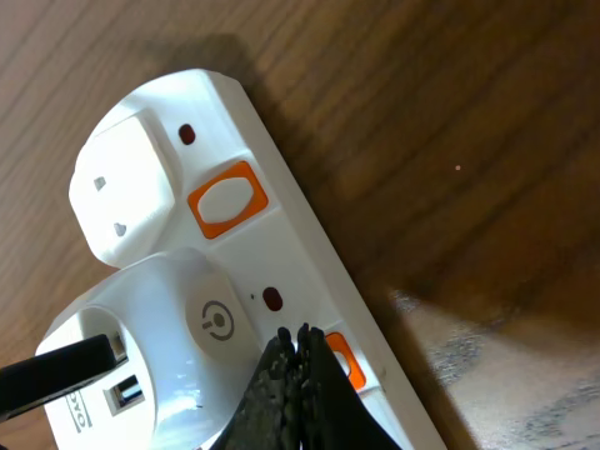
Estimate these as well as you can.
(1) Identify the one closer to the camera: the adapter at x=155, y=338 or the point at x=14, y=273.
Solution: the adapter at x=155, y=338
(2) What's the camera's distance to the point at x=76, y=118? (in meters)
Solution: around 0.184 m
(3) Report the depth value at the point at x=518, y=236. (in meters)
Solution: around 0.103 m
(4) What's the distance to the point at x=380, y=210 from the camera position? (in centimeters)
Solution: around 11.9 cm
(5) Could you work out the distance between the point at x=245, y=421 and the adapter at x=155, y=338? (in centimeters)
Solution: around 3.2 cm
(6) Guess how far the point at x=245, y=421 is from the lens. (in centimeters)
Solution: around 6.3 cm
